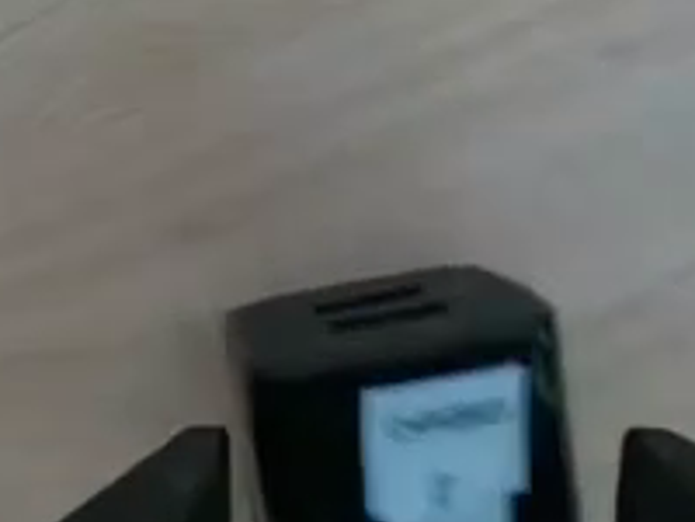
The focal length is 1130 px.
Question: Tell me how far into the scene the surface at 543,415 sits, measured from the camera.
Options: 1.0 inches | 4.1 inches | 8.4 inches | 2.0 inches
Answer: 4.1 inches

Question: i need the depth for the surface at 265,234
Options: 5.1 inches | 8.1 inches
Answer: 5.1 inches

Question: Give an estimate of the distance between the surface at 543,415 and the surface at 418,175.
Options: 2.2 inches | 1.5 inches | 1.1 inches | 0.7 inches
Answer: 1.5 inches

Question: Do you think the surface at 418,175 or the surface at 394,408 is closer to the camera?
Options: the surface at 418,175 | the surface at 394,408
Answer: the surface at 394,408

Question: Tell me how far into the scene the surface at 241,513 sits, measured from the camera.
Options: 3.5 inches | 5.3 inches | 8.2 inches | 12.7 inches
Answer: 5.3 inches

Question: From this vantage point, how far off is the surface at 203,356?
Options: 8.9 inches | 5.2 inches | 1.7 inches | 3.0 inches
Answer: 5.2 inches

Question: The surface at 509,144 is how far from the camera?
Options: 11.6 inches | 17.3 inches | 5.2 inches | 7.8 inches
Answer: 5.2 inches

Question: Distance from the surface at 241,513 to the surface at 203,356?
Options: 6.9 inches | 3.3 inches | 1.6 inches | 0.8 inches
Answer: 0.8 inches

